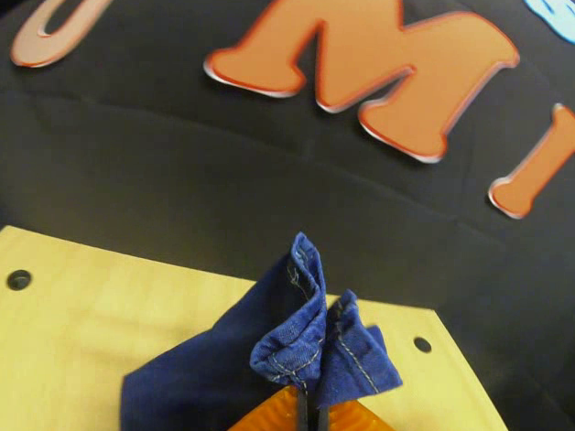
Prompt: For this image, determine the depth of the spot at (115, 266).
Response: 51.3 centimetres

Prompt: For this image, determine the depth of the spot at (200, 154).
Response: 39.6 centimetres

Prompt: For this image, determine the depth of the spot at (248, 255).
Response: 53.4 centimetres

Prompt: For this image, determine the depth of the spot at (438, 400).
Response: 45.1 centimetres

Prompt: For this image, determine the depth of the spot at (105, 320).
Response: 39.3 centimetres

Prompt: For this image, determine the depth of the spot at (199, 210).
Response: 45.7 centimetres

